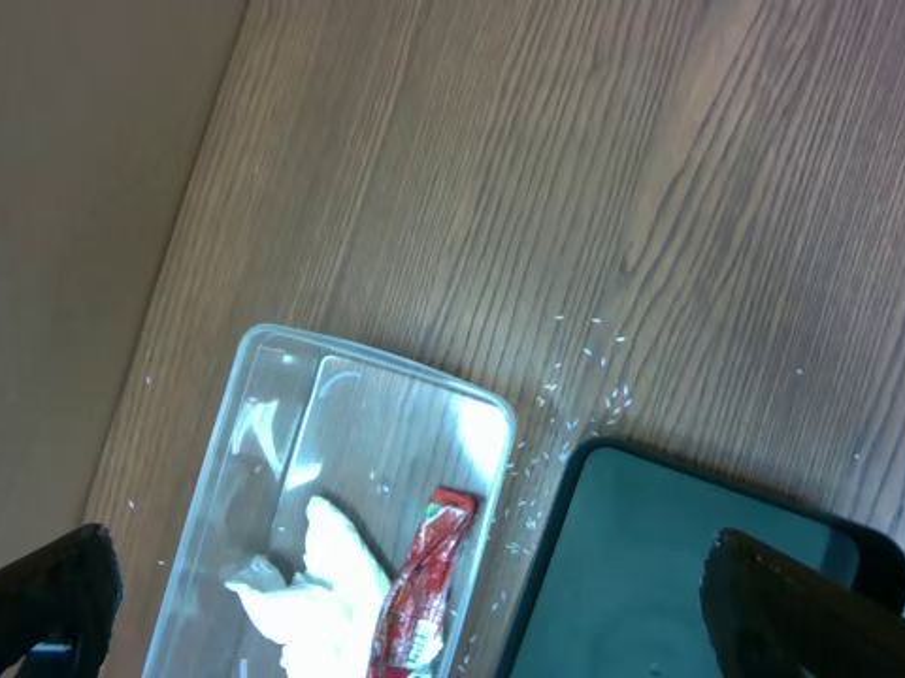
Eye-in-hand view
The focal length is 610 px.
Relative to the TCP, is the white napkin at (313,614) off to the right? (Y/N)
N
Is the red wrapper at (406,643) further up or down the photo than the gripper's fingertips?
down
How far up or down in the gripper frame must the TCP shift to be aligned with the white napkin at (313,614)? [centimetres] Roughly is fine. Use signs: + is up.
-28
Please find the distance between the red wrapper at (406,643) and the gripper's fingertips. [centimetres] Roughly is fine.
35
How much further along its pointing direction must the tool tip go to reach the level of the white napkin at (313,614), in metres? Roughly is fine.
0.23
